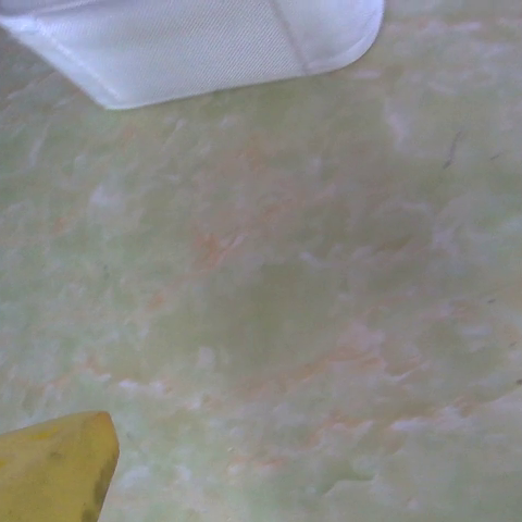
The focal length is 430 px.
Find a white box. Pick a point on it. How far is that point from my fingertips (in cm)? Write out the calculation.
Where the fingertips would meet: at (325, 427), depth ≈ 9.3 cm
White box: at (134, 53), depth ≈ 27.9 cm
Forward = object depth - fingertip depth = 27.9 - 9.3 = 18.6 cm
Right of the fingertips ≈ -12.4 cm
Down from the fingertips ≈ -17.5 cm
Straight-line distance = √(forward² + right² + down²) = √(18.6² + (-12.4)² + (-17.5)²) = 28.4 cm
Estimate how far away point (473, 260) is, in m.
0.23
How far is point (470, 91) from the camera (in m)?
0.25
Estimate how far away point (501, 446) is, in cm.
20.0
